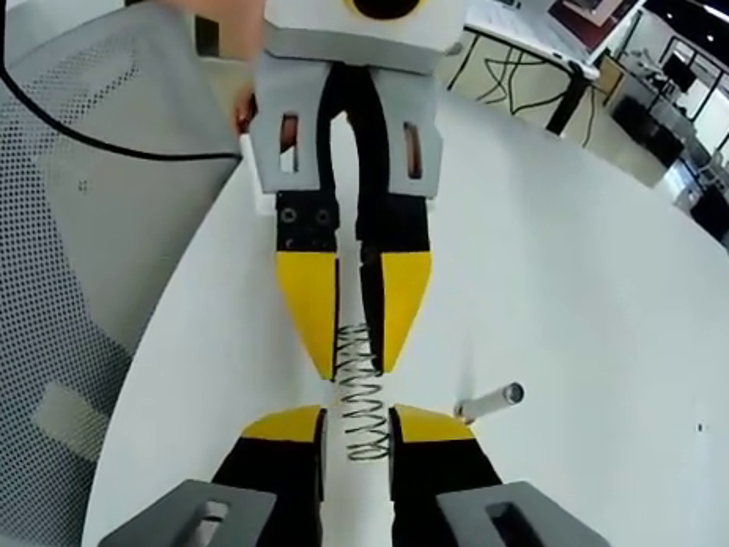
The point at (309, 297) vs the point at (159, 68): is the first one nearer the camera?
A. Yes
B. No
A. Yes
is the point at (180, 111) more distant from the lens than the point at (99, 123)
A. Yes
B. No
A. Yes
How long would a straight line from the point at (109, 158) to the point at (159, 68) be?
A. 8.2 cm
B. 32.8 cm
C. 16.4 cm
A. 8.2 cm
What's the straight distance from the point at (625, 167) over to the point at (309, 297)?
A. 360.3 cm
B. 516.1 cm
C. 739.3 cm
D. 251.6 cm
A. 360.3 cm
